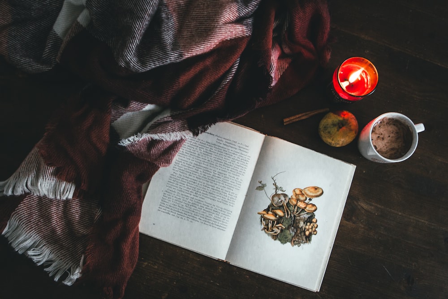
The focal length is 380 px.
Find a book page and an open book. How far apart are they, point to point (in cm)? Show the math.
Book page: pixel (290, 238), depth ≈ 62.9 cm
Open book: pixel (251, 203), depth ≈ 63.4 cm
Offset in the image plane ≈ 8.7 cm
Depth offset = 63.4 − 62.9 = 0.5 cm
Total distance = √(offset in the image plane² + depth offset²) = √(8.7² + 0.5²) = 8.7 cm
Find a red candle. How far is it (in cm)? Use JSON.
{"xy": [354, 80], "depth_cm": 61.8}
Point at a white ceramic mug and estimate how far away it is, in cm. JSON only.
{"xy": [369, 145], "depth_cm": 59.2}
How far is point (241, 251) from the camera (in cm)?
62.3
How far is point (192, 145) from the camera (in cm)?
64.3
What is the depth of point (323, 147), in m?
0.644
